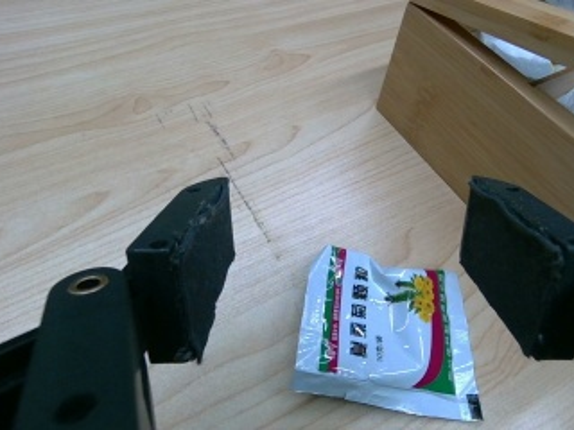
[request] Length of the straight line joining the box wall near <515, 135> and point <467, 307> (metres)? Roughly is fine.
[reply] 0.09 m
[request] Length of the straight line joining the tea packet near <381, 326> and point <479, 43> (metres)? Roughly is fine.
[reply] 0.14 m
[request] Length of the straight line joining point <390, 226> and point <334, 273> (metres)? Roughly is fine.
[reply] 0.05 m
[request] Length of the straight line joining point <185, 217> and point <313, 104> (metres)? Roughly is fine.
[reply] 0.19 m
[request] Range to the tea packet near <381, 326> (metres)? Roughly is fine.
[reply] 0.17 m
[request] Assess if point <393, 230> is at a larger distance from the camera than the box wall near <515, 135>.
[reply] Yep
